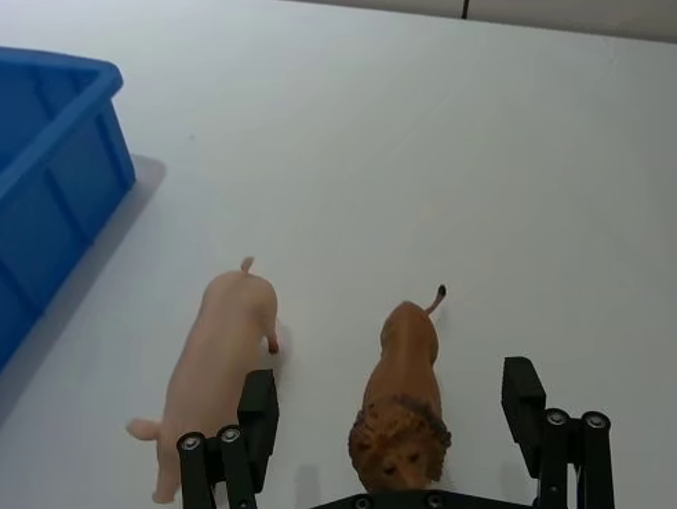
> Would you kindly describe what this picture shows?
The picture looks down on two animal figures lying on a pale surface, with a gripper at the bottom edge and a blue plastic container on the left.
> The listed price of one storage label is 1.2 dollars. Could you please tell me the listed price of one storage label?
The listed price of one storage label is 1.2 dollars.
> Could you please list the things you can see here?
I can see a toy pig, a toy lion, part of a blue bin, and black gripper fingers on a white surface.
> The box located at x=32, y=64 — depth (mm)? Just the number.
296
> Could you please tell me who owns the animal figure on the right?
Sorry, the photo can't show that.
